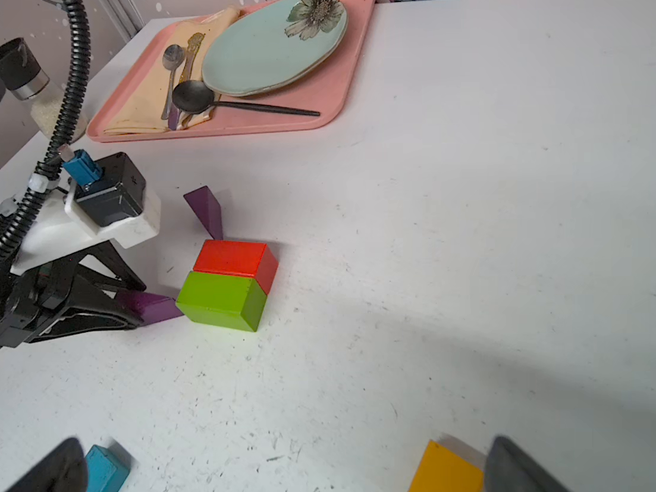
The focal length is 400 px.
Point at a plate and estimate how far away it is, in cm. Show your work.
Position in the image: (271, 48)
Edge pixels: (203, 79), (347, 12)
Size in pixels = √((347 − 203)² + (79 − 12)²) = 159 px
True size ≈ 19.5 cm
Depth = focal length × true size / size in pixels = 400 × 19.5 / 159 = 49.1 cm
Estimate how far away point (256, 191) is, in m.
0.399
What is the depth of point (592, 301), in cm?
24.4
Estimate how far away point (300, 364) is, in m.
0.282
